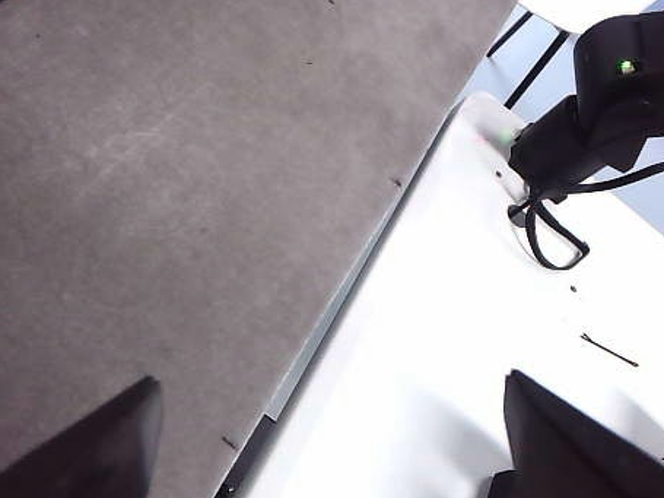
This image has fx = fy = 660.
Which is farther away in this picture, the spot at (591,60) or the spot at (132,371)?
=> the spot at (591,60)
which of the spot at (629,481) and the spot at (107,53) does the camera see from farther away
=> the spot at (107,53)
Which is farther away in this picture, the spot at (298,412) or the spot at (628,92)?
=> the spot at (628,92)
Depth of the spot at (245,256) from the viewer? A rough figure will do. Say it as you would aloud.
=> three hundred eighty-two millimetres
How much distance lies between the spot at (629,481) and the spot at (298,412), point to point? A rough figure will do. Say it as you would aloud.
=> two hundred eighty-six millimetres
